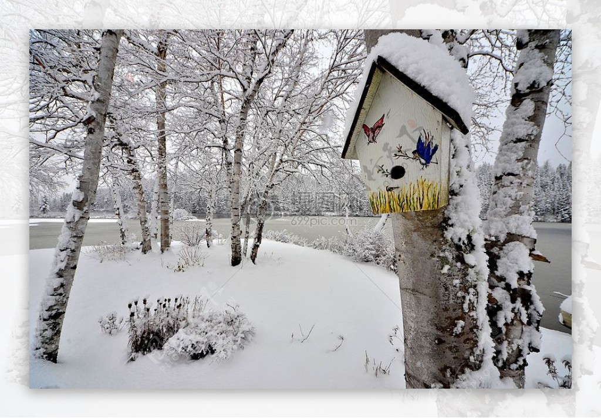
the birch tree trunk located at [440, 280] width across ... 6.3 inches
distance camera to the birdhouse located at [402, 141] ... 22.4 inches
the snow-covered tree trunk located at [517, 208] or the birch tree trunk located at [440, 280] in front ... The birch tree trunk
